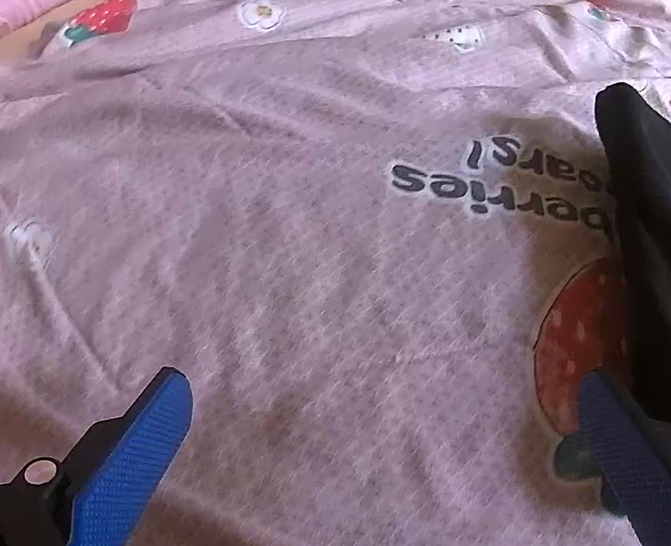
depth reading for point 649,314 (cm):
14.7
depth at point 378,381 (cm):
15.8
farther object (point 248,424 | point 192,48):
point 192,48
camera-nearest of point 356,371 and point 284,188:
point 356,371
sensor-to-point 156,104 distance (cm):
23.4
